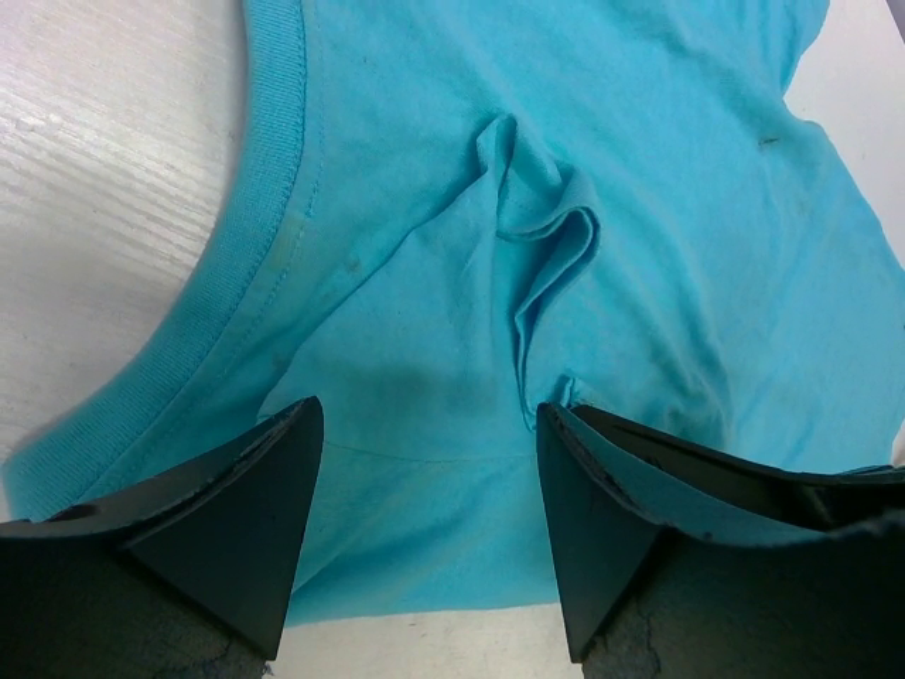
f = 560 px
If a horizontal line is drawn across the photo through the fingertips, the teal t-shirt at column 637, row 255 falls above it.
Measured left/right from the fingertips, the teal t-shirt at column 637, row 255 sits 3 in right.
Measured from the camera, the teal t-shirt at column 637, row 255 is 10 in away.
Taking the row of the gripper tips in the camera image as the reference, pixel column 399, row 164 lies above it.
